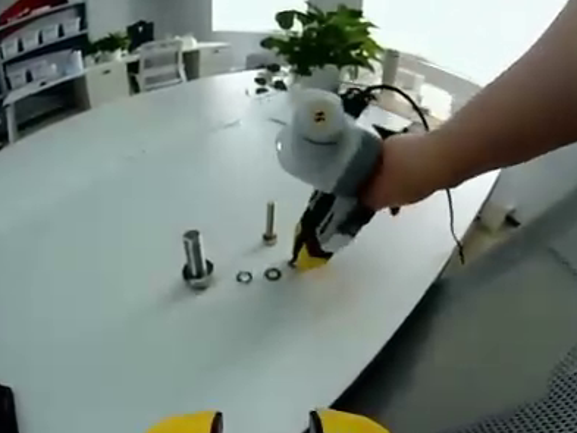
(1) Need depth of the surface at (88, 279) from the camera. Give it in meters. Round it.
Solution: Roughly 0.33 m.
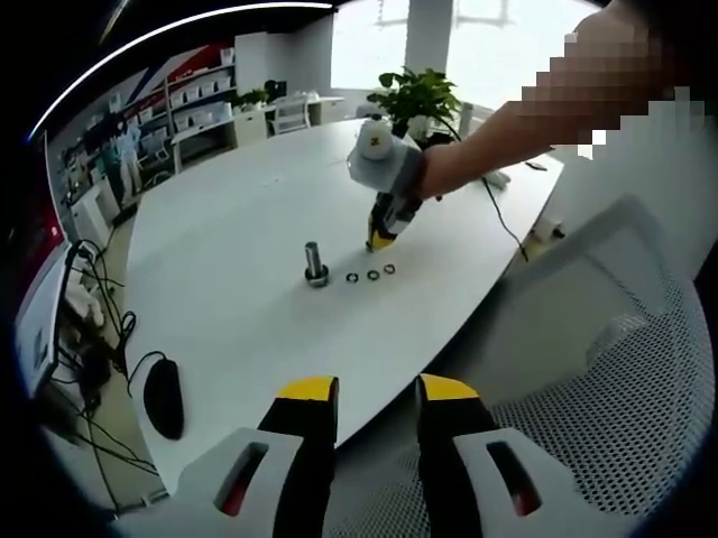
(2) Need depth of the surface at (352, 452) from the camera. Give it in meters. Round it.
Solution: Roughly 0.20 m.
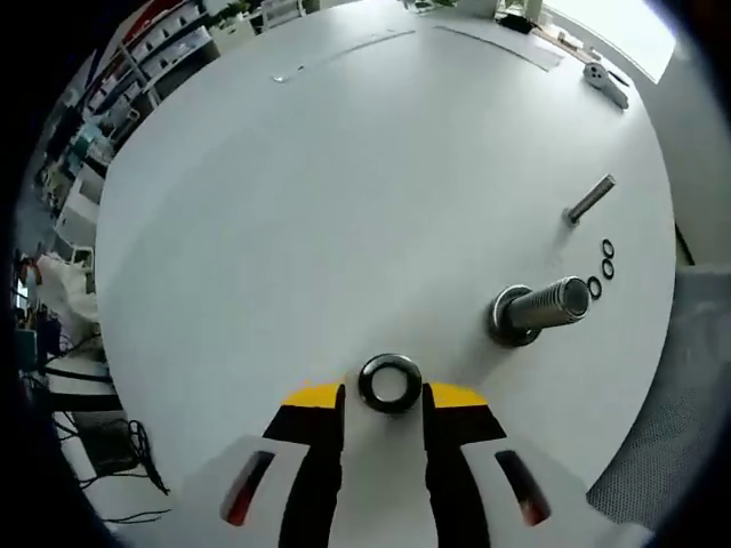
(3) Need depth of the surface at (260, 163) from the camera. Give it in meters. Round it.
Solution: Roughly 0.19 m.
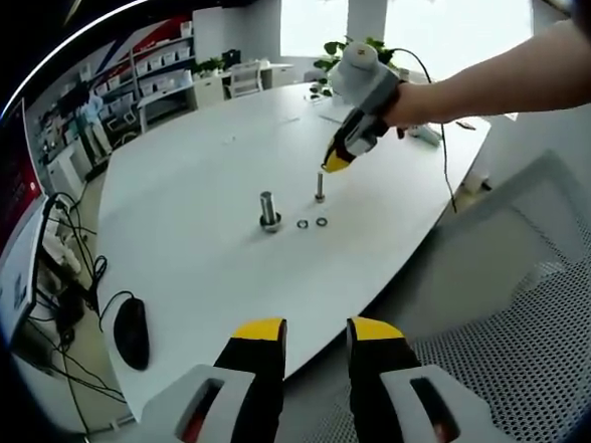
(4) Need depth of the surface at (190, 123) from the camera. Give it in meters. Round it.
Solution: Roughly 0.83 m.
